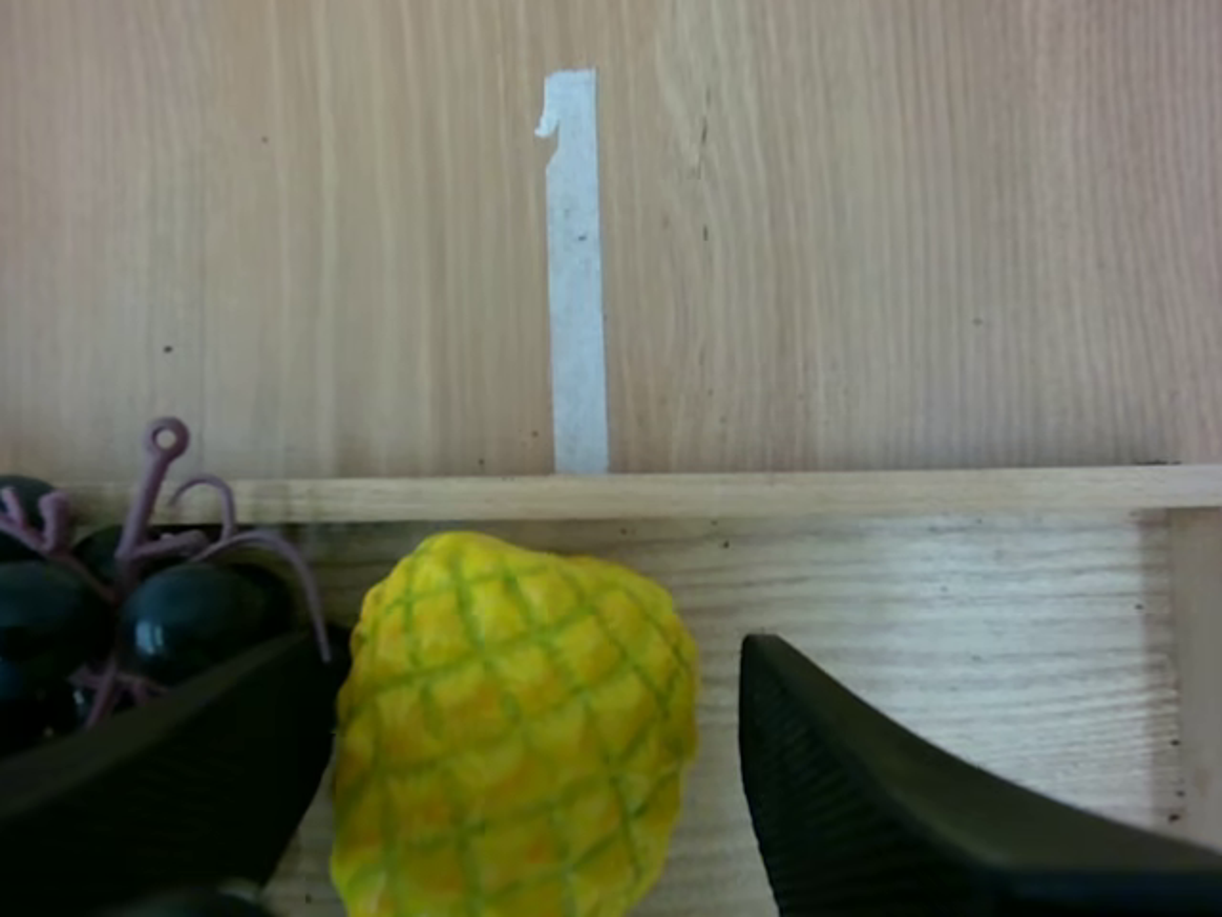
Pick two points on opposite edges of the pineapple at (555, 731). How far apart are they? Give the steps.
Physical span ≈ 5.3 cm
Edges: (339, 721), (696, 738)
Span in the image = √((696 − 339)² + (738 − 721)²) = 357 px
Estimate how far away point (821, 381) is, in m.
0.16
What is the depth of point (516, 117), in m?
0.17
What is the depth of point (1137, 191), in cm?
16.2
